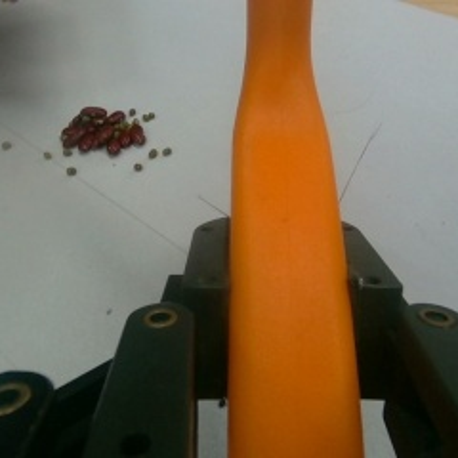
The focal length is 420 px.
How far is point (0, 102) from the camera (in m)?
0.293
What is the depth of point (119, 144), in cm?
25.9
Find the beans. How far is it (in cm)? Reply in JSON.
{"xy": [104, 130], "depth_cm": 26.1}
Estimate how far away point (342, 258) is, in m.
0.085
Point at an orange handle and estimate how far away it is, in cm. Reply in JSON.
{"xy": [291, 220], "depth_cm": 8.8}
